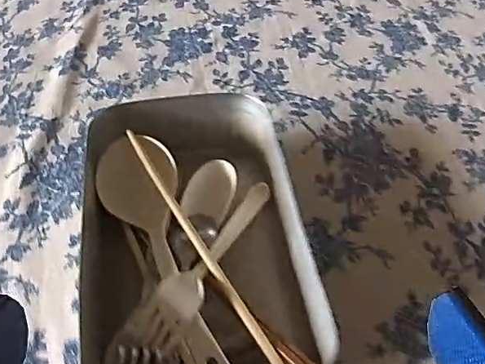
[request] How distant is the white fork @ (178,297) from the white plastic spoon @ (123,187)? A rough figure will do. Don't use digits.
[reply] four inches
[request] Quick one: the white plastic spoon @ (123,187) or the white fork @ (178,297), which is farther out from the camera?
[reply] the white plastic spoon
